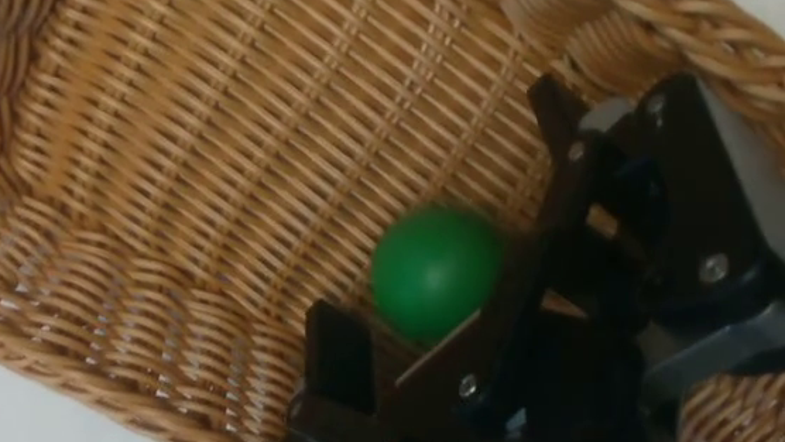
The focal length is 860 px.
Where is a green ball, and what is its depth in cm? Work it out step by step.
Position in the image: (436, 271)
Opposite edges: (382, 319), (484, 217)
Size in the image = √((484 - 382)² + (319 - 217)²) = 144 px
Real size ≈ 4.4 cm
Depth = focal length · real size / size in the image = 860 · 4.4 / 144 = 26.3 cm
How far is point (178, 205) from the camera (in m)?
0.29
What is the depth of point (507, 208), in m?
0.28
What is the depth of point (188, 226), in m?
0.29
